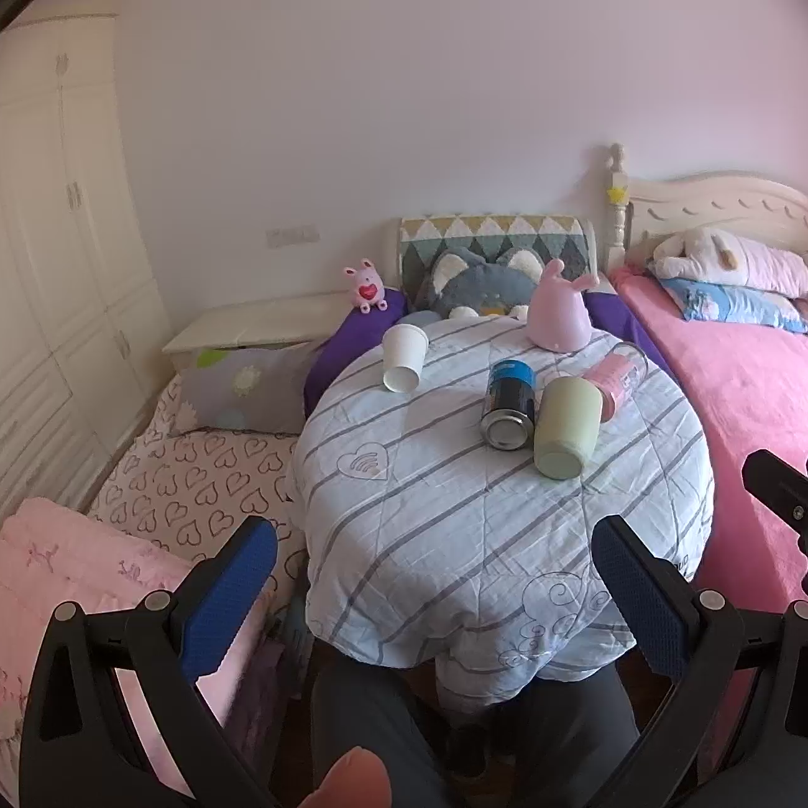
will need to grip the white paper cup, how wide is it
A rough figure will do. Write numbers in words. fifty-nine millimetres
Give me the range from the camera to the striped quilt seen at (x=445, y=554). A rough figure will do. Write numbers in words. three hundred fifty millimetres
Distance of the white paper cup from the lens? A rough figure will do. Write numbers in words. five hundred sixty-three millimetres
